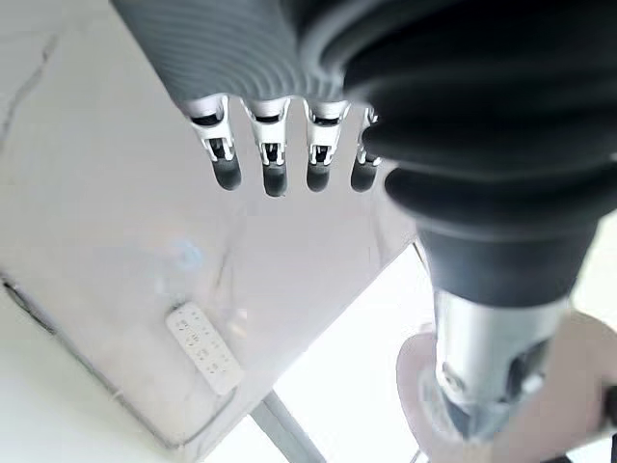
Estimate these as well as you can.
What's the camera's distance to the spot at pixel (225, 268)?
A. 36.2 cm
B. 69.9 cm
B
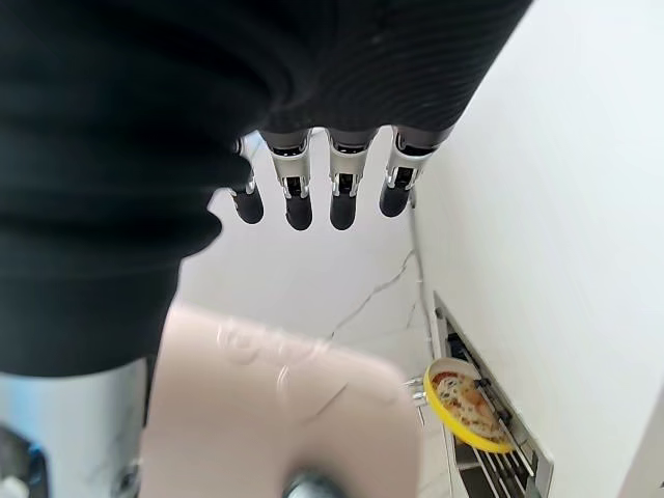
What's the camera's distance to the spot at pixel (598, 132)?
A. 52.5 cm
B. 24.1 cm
B
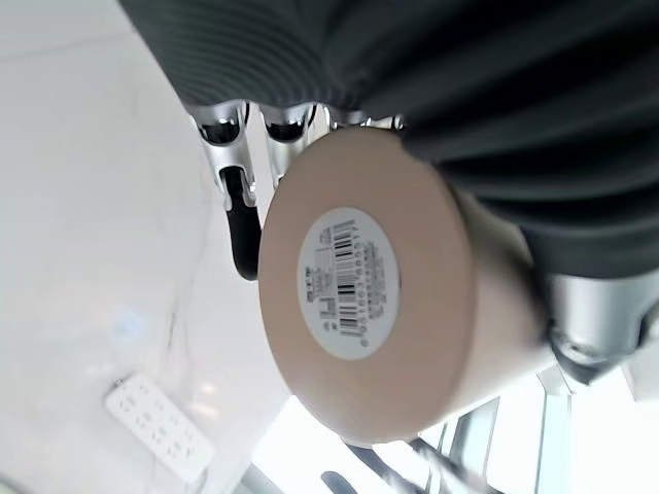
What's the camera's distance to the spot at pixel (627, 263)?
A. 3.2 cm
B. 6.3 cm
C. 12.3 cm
B
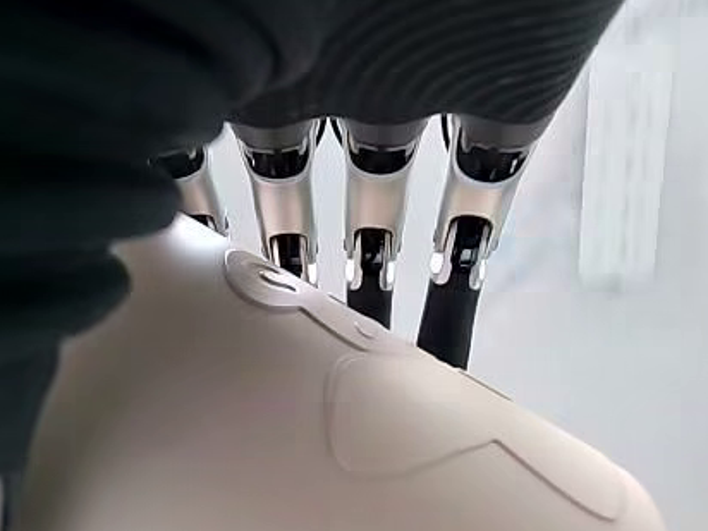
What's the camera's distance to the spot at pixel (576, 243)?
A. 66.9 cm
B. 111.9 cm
A
